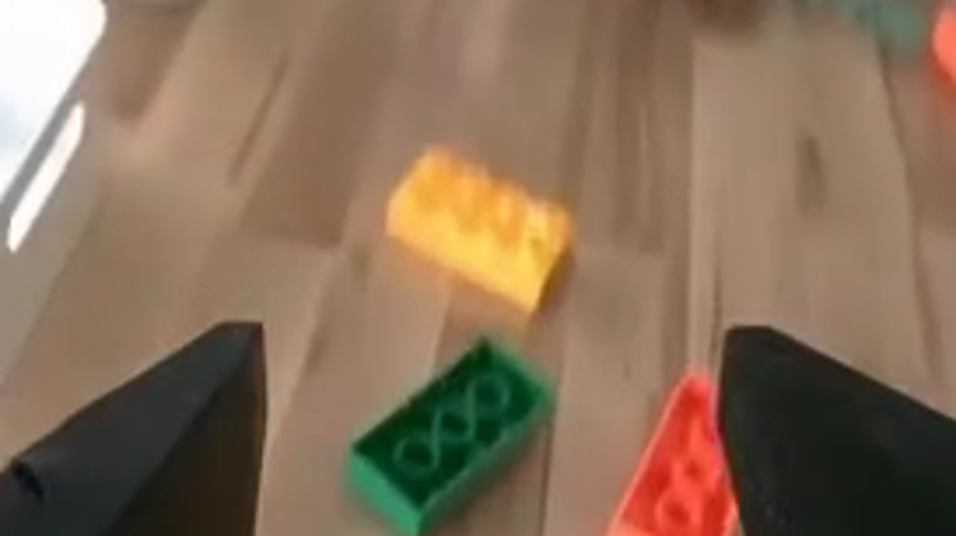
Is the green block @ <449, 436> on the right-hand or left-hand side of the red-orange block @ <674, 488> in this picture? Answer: Left
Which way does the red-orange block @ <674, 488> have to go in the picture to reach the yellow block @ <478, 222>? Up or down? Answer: Up
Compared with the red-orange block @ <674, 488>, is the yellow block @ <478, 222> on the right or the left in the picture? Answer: Left
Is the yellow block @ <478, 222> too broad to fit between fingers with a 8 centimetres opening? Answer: No
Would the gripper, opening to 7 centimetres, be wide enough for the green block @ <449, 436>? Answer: Yes
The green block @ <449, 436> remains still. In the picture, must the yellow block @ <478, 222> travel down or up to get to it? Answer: Down
